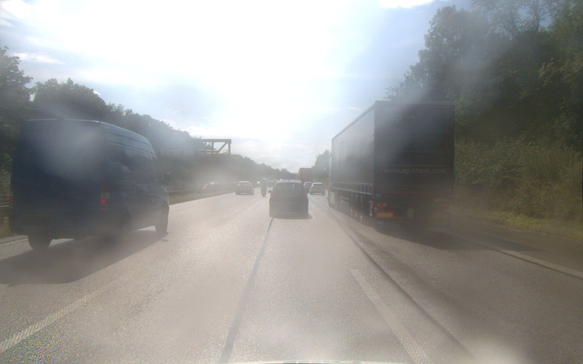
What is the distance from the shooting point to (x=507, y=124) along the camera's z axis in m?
37.5

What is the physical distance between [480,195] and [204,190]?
86.1 feet

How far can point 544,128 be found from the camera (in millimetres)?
26421

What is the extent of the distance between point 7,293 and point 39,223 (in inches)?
99.5

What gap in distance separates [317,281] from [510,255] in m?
5.17

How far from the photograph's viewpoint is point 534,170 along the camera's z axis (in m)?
24.5

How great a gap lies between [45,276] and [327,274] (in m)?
4.56

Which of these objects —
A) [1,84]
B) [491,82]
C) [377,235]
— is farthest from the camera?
[1,84]

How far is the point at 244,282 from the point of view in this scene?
24.2 ft

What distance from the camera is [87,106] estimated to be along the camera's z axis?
78.6 metres

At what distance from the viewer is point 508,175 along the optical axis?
25167 millimetres

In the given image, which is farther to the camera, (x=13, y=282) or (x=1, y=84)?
(x=1, y=84)

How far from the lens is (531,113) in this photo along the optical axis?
33543mm

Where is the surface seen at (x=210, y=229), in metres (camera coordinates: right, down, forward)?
(-2.65, 1.50, 15.21)

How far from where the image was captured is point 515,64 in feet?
96.3

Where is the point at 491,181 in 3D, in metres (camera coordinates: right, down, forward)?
(11.11, 0.11, 27.95)

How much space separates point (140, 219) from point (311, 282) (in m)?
5.84

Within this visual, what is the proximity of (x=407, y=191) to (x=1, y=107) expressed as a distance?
6317 centimetres

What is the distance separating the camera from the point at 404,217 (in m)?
15.2

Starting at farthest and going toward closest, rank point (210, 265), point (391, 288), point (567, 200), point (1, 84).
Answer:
point (1, 84)
point (567, 200)
point (210, 265)
point (391, 288)

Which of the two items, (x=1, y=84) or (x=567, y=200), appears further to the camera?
(x=1, y=84)

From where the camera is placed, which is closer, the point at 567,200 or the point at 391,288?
the point at 391,288

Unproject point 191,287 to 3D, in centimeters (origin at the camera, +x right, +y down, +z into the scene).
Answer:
(-148, 146, 693)
